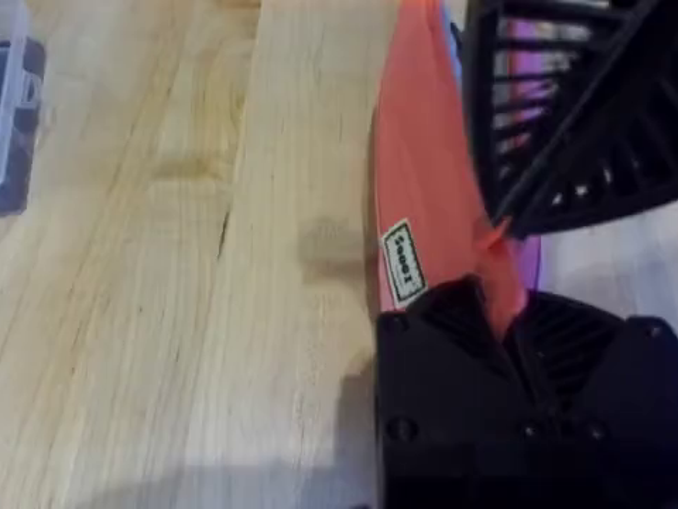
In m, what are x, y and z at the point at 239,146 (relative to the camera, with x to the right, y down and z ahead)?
(-0.060, -0.065, 0.314)

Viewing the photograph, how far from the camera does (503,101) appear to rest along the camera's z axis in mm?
121

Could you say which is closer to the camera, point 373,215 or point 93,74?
point 373,215

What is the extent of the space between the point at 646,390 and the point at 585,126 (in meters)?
0.073

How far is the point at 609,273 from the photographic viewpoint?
11.14 inches

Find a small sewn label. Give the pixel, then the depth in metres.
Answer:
[401, 265], 0.208 metres

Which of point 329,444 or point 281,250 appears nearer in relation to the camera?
point 329,444

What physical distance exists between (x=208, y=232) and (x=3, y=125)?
11.5 centimetres

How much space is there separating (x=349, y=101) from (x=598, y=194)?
238mm

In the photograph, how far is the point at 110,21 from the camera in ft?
1.185

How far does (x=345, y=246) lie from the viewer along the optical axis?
0.934ft

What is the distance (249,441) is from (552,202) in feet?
0.557

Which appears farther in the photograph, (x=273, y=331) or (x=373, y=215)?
(x=373, y=215)

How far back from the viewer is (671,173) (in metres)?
0.110

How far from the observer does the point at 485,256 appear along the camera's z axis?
0.518 ft

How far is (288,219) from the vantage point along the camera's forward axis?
29.1 centimetres

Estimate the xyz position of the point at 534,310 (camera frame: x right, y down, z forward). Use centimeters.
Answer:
(6.2, 1.8, 15.9)

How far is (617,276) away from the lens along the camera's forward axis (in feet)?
0.927
